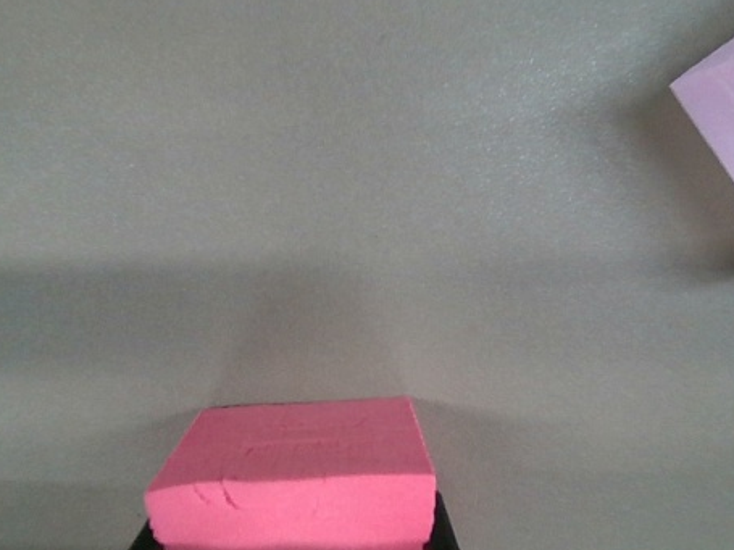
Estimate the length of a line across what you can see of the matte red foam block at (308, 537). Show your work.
Actual size: about 5.6 cm
Edges: (157, 537), (426, 537)
Apparent size = 426 - 157 = 269 px
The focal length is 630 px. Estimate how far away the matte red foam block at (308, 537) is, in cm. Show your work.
Depth = focal length * actual size / apparent size = 630 * 5.6 / 269 = 13.1 cm
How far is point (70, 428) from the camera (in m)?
0.189
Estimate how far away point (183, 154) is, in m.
0.176
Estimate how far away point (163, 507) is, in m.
0.128
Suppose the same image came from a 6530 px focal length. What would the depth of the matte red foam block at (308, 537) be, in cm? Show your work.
Depth = focal length * actual size / apparent size = 6530 * 5.6 / 269 = 135.9 cm
